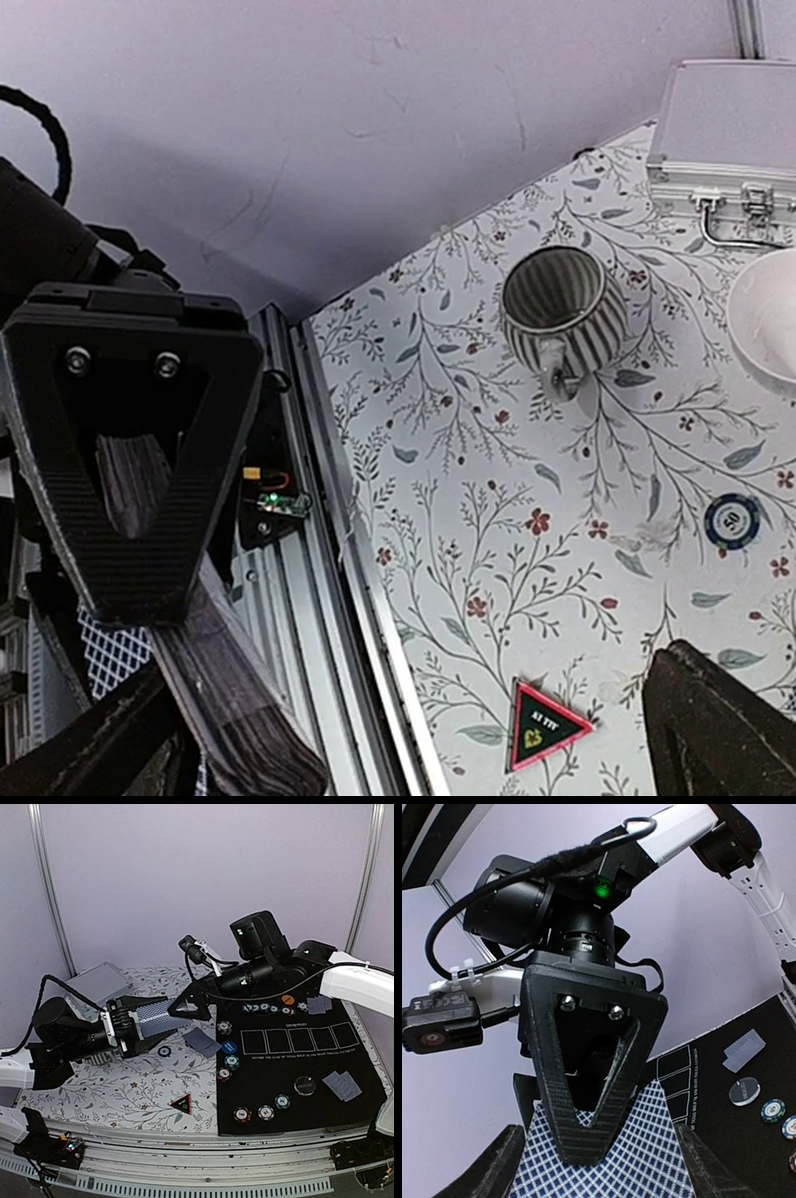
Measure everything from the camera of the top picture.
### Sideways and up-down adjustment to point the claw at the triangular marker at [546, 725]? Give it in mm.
Right 84 millimeters, down 244 millimeters.

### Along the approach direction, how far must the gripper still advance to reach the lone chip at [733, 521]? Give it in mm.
204 millimeters.

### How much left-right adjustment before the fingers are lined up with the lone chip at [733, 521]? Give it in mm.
Right 215 millimeters.

